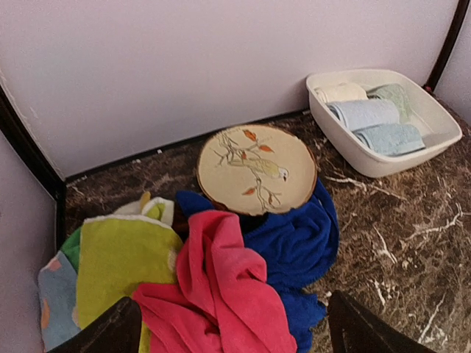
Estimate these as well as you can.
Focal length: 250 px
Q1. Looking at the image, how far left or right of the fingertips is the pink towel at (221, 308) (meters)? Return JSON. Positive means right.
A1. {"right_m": -0.010}

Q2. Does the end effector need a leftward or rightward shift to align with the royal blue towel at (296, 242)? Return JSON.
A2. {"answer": "right"}

